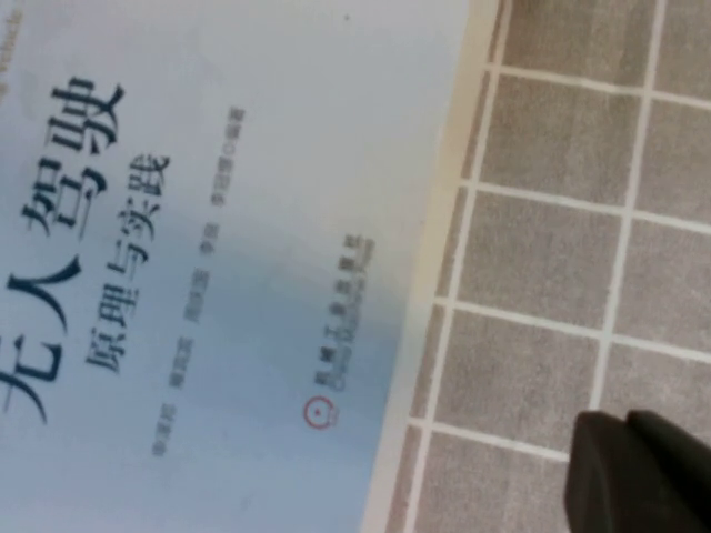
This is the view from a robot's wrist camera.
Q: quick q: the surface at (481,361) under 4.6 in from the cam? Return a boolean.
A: False
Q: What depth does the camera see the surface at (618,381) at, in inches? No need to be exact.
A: Roughly 8 in.
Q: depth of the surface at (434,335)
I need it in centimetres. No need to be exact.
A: Roughly 22 cm.
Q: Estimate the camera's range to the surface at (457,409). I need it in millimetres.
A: Roughly 217 mm.
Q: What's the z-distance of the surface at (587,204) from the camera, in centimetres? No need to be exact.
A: Roughly 22 cm.
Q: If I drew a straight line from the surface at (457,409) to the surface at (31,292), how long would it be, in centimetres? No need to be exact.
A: Roughly 13 cm.
